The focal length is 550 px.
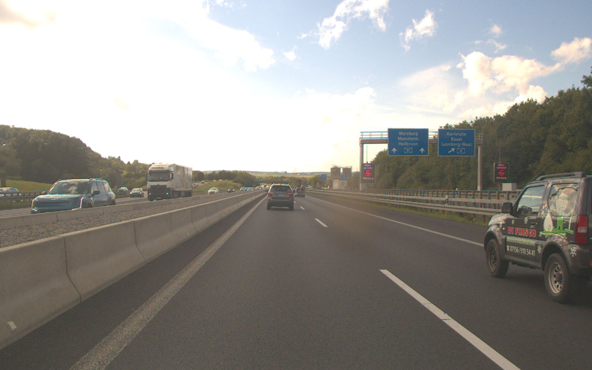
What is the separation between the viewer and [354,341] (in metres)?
5.53

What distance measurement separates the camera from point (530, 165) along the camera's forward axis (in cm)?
6743

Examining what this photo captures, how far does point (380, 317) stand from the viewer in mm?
6630

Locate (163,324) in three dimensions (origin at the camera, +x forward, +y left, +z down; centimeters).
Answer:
(606, 146, 147)

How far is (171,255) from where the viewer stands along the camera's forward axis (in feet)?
39.4

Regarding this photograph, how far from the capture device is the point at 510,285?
8.84m

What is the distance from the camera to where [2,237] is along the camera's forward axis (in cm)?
874

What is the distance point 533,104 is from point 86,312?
7947 centimetres

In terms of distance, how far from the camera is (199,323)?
20.3ft

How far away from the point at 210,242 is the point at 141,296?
732 centimetres

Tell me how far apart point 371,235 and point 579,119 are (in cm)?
5054

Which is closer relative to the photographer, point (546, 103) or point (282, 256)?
point (282, 256)

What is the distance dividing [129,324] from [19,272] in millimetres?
1257

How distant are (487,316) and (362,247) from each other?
7.56 m

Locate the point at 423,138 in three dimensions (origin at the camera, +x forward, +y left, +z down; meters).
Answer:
(73.96, -17.11, -5.97)

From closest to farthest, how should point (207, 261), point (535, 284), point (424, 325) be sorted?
point (424, 325) → point (535, 284) → point (207, 261)

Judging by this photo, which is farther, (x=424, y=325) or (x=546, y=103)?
(x=546, y=103)

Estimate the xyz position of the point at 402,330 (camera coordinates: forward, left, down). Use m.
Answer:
(5.97, -1.15, 1.50)

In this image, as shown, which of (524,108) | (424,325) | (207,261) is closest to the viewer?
(424,325)

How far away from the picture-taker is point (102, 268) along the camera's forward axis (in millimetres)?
8216

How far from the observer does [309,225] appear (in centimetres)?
2241

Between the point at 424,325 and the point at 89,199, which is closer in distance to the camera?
the point at 424,325

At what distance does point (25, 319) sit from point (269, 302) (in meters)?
3.01
